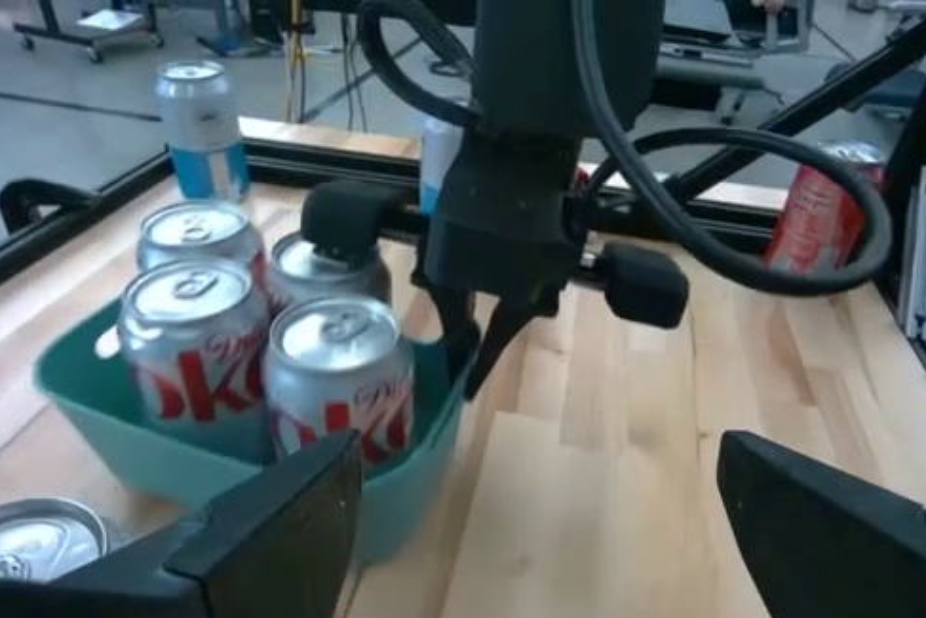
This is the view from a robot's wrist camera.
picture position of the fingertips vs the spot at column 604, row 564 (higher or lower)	higher
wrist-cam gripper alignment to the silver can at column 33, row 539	left 14.2 cm, down 5.7 cm
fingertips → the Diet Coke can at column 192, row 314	19.6 cm
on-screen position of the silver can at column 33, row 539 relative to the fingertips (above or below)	below
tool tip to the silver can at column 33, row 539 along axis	5.1 cm
